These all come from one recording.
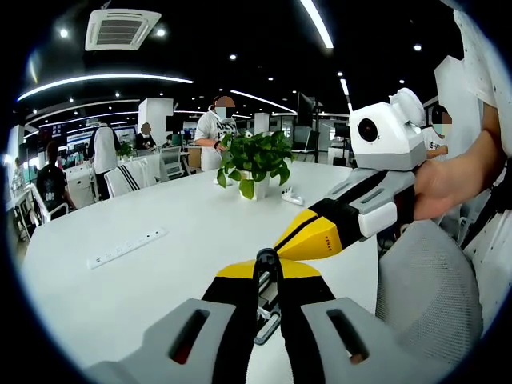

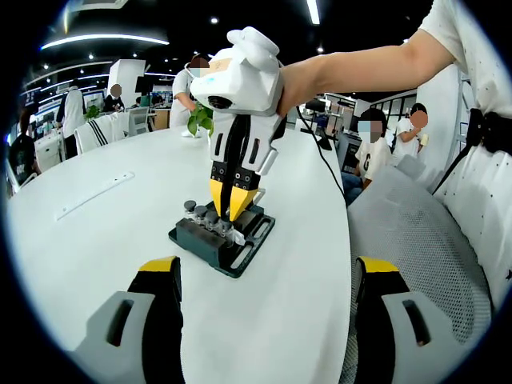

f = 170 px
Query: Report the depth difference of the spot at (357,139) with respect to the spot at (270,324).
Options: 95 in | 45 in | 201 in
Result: 95 in
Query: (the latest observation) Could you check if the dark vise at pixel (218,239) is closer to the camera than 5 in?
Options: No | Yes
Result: No
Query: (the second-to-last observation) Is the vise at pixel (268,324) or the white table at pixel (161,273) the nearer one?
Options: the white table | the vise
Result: the vise
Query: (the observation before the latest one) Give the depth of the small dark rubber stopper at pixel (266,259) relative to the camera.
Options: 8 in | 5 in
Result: 5 in
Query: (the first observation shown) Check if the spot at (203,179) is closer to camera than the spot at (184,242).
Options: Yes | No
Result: No
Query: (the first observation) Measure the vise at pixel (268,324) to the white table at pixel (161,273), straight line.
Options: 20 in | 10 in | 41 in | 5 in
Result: 10 in
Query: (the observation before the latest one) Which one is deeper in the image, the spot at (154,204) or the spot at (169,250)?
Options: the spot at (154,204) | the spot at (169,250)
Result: the spot at (154,204)
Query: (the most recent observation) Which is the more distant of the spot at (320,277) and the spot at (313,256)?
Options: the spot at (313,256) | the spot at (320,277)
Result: the spot at (313,256)
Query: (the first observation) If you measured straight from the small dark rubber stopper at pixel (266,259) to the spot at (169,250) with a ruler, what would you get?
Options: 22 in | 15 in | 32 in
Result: 15 in
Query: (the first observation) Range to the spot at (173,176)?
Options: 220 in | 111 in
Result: 111 in
